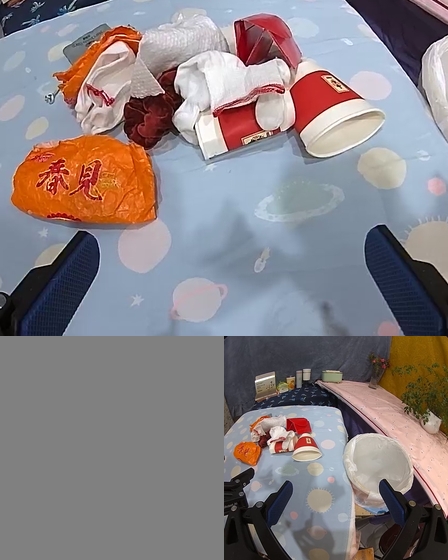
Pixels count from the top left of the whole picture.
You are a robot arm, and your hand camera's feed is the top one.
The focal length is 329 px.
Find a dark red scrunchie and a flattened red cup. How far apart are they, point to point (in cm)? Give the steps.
Dark red scrunchie: at (149, 115), depth ≈ 28.4 cm
Flattened red cup: at (239, 132), depth ≈ 27.8 cm
Offset across the image ≈ 8.1 cm
Depth offset = 28.4 - 27.8 = 0.6 cm
Total distance = sqrt(offset across the image^2 + depth offset^2) = sqrt(8.1^2 + 0.6^2) = 8.1 cm
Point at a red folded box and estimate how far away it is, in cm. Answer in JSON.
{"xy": [265, 38], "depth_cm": 28.9}
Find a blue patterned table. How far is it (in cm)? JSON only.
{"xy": [228, 294], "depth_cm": 21.9}
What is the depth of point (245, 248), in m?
0.24
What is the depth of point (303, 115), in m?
0.28
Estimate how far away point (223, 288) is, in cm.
22.3
